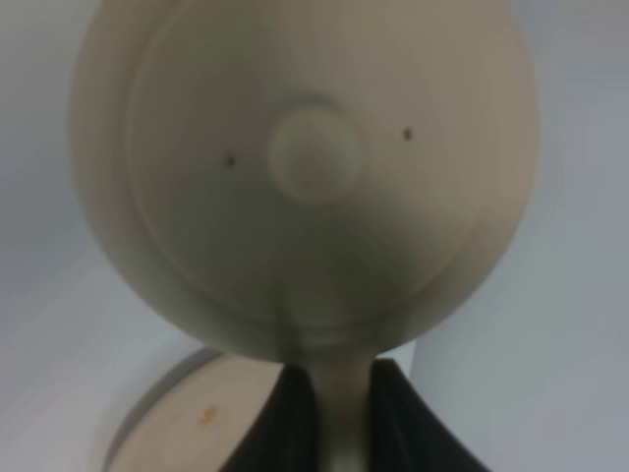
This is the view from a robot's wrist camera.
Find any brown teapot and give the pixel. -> I can't see the brown teapot here.
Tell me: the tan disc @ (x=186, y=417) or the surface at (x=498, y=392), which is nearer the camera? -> It looks like the tan disc @ (x=186, y=417) is nearer.
